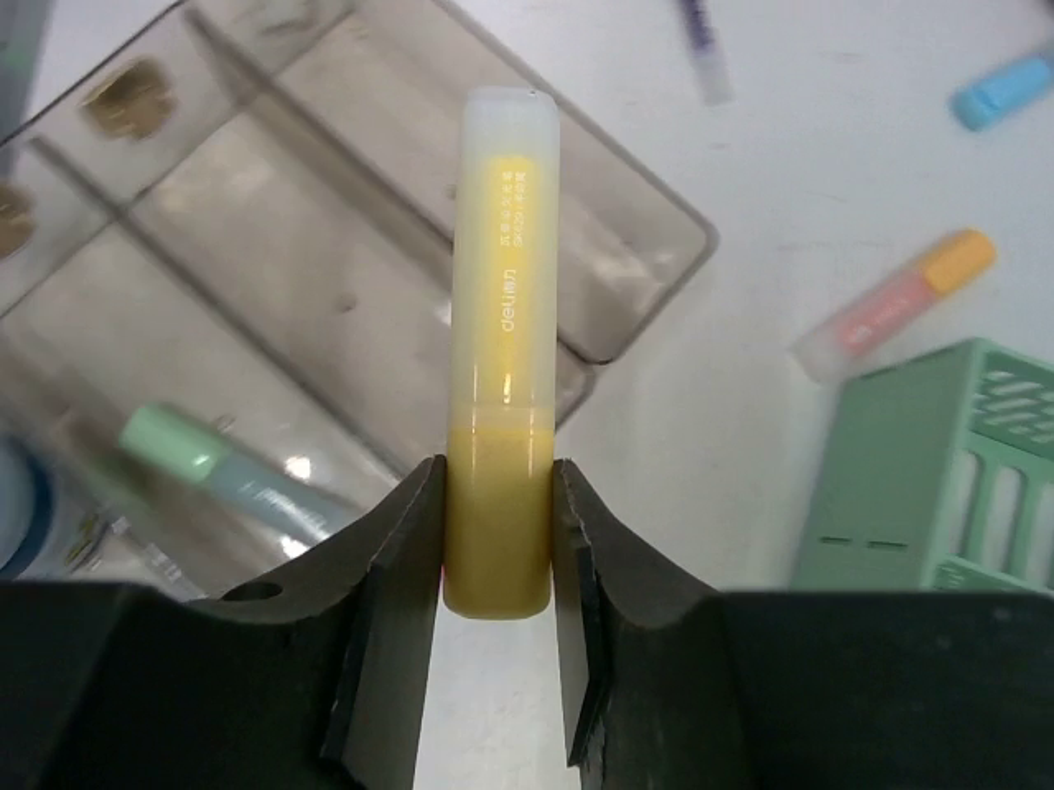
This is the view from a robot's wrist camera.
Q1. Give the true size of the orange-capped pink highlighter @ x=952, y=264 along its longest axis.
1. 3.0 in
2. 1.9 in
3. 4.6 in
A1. 3.

